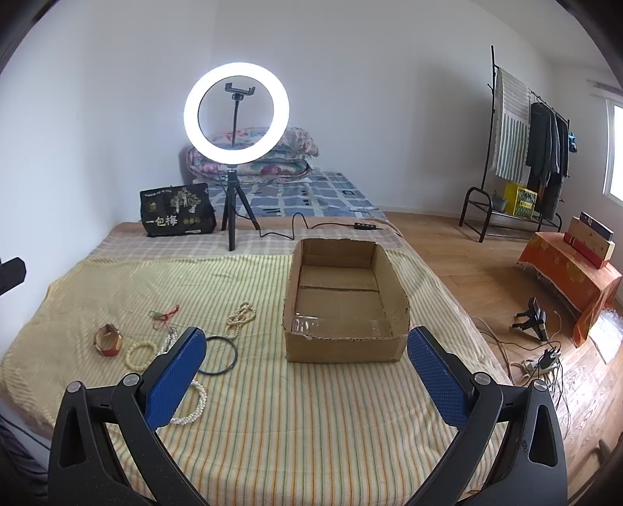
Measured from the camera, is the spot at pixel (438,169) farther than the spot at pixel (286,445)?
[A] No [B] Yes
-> B
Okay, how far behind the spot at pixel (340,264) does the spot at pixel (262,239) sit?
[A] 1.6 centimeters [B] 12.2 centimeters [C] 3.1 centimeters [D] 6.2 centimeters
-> B
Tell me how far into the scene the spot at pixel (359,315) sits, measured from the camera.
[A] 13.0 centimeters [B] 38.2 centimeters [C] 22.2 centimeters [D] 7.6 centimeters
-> B
